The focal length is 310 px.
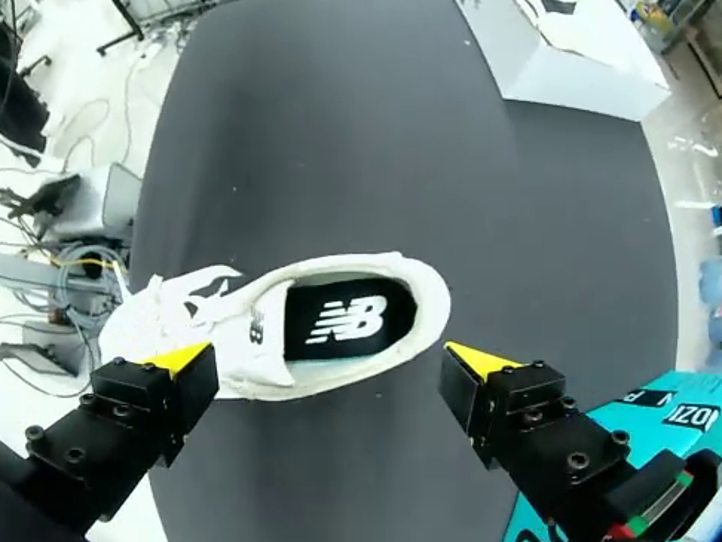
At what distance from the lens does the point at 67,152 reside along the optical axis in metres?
1.03

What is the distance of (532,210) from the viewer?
0.28m

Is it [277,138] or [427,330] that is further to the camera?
[277,138]

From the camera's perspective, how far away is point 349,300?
0.737ft

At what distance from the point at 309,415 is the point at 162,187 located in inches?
10.48

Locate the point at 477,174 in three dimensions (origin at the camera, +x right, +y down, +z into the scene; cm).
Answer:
(11.7, -9.2, 28.6)

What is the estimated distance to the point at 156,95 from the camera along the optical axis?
1073 millimetres

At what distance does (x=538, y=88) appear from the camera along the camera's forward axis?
27.2cm

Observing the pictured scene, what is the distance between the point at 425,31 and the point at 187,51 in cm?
31.6

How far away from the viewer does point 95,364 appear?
0.64 m

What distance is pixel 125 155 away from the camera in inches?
40.81

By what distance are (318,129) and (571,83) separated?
11.76 inches

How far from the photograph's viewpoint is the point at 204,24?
30.1cm

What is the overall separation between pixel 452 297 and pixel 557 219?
0.490 feet

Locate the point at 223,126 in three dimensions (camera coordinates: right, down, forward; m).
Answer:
(-0.142, -0.149, 0.281)

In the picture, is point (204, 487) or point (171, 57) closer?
point (204, 487)

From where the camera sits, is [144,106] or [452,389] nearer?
[452,389]
